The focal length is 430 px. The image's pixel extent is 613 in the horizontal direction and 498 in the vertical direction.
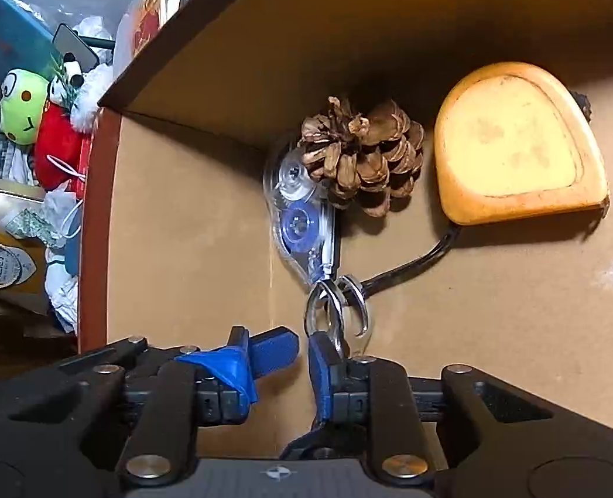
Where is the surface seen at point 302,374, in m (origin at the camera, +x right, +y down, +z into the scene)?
(-0.001, 0.065, 0.219)

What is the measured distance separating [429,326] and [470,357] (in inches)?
0.88

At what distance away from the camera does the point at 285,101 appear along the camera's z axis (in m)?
0.19

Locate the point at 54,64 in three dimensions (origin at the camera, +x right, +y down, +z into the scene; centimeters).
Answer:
(-36.9, -27.0, 52.5)

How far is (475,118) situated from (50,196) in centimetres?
58.4

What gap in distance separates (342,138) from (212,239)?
3.53 inches

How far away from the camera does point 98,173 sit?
0.579 ft

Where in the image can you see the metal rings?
[334, 304]

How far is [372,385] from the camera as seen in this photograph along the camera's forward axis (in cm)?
8.6

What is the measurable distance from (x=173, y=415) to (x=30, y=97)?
0.65m

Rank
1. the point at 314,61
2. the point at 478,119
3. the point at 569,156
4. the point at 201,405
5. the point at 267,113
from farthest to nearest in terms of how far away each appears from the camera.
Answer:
the point at 267,113
the point at 314,61
the point at 478,119
the point at 569,156
the point at 201,405

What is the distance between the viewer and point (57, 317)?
679 millimetres

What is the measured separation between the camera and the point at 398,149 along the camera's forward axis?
0.16 metres

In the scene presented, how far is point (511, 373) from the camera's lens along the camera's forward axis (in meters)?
0.14

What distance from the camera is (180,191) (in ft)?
0.68

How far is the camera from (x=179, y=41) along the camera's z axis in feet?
0.47

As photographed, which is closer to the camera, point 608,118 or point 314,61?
point 608,118

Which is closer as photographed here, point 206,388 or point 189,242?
point 206,388
